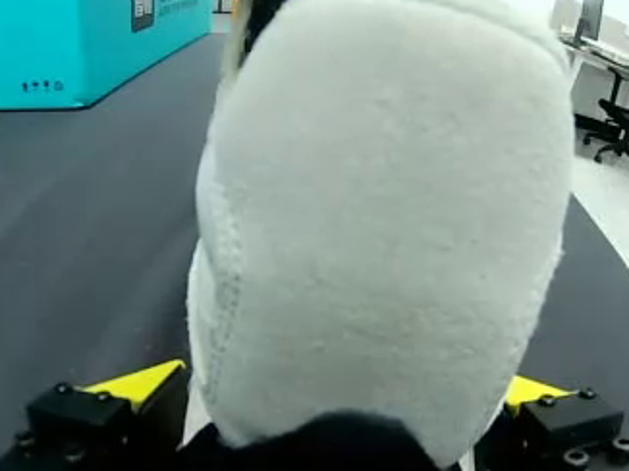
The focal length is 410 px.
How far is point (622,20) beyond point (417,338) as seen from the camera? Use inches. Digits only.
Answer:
94.9
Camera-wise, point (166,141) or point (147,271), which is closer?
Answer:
point (147,271)
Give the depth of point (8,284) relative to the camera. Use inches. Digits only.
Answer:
5.7
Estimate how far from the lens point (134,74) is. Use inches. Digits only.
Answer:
15.0
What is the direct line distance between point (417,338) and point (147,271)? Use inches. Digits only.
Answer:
5.6
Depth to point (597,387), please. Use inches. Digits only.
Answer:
5.3
